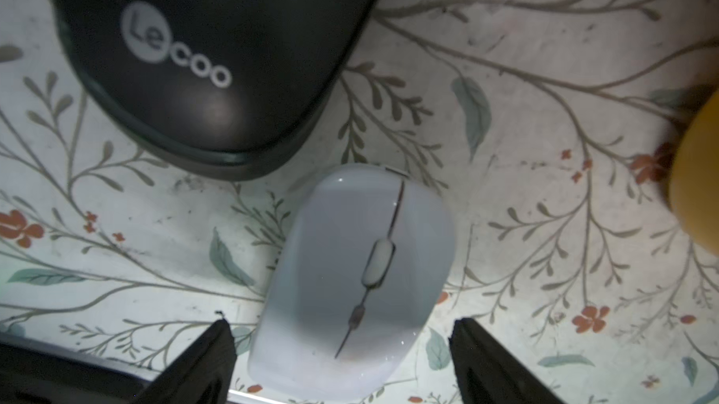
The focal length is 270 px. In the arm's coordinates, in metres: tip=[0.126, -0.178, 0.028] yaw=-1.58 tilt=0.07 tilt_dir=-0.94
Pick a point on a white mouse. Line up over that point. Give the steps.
White mouse: at (355, 281)
Going straight down, the gripper lands at: (339, 332)
Error right in the picture ≈ 0.005 m
Error up in the picture ≈ 0.028 m
Picture right, in the arm's axes = (cos(yaw), sin(yaw)) = (cos(-1.58), sin(-1.58)) = (-0.009, -1.000)
Picture up, in the arm's axes = (-sin(yaw), cos(yaw)) = (1.000, -0.009)
Move = error right * picture right + error up * picture up = 0.005 * (-0.009, -1.000) + 0.028 * (1.000, -0.009) = (0.028, -0.005) m
Goal = tip + move = (0.126, -0.178) + (0.028, -0.005) = (0.154, -0.183) m
Distance to move = sqrt(0.028^2 + (-0.005)^2) = 0.028 m
Lined up before moving (within 0.02 m)? 0.028 >= 0.02, so no
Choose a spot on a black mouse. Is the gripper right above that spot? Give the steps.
Black mouse: at (208, 48)
Going straight down, the gripper lands at: (339, 332)
Error right in the picture ≈ -0.025 m
Error up in the picture ≈ 0.087 m
Picture right, in the arm's axes = (cos(yaw), sin(yaw)) = (cos(-1.58), sin(-1.58)) = (-0.009, -1.000)
Picture up, in the arm's axes = (-sin(yaw), cos(yaw)) = (1.000, -0.009)
Move = error right * picture right + error up * picture up = -0.025 * (-0.009, -1.000) + 0.087 * (1.000, -0.009) = (0.087, 0.024) m
Goal = tip + move = (0.126, -0.178) + (0.087, 0.024) = (0.213, -0.154) m
Distance to move = sqrt(0.087^2 + 0.024^2) = 0.090 m
Lined up (within 0.02 m)? 0.090 >= 0.02, so no
